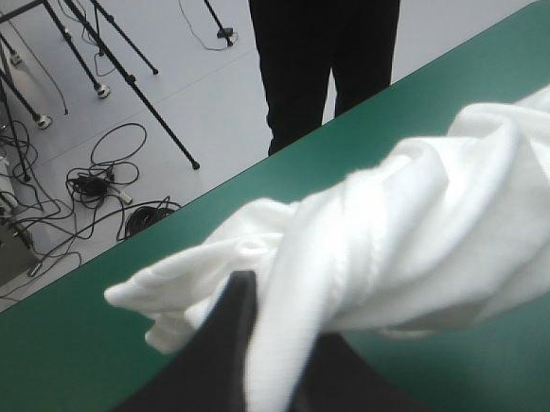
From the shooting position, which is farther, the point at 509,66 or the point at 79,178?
the point at 79,178

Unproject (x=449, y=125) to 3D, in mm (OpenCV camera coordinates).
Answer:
(268, -125, 725)

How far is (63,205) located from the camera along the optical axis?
6.927 ft

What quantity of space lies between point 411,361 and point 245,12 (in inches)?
108.08

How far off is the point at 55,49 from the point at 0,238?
1.92m

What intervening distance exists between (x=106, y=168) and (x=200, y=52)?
0.96 m

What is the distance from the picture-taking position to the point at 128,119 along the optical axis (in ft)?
8.03

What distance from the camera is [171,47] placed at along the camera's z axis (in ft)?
9.28

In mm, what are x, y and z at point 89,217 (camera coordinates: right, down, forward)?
(-800, 50, 2018)

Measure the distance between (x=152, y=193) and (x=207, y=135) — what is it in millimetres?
388

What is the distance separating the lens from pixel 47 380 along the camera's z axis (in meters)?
0.62

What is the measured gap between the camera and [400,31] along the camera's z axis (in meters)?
2.35

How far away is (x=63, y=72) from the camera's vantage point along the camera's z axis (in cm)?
295.4

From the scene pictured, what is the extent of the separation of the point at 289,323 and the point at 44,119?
2849mm

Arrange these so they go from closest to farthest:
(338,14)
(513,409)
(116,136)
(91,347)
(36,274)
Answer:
(513,409), (91,347), (338,14), (36,274), (116,136)

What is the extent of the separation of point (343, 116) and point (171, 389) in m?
0.76

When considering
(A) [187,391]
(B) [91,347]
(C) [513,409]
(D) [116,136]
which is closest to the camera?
(A) [187,391]

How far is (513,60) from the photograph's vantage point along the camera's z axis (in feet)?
2.56

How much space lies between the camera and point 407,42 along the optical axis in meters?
2.28

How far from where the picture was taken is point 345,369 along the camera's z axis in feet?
0.25

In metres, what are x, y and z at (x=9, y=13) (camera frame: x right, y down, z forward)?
(-1.358, -0.989, 2.347)

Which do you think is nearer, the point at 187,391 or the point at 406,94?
the point at 187,391

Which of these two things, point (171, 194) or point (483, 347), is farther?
point (171, 194)
